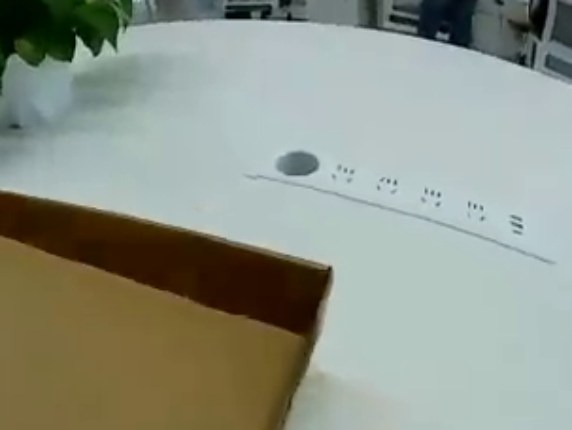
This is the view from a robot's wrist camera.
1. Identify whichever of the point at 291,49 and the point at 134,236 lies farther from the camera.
the point at 291,49
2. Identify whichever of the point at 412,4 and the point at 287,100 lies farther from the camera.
the point at 412,4
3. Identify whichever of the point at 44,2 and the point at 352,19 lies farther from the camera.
the point at 352,19
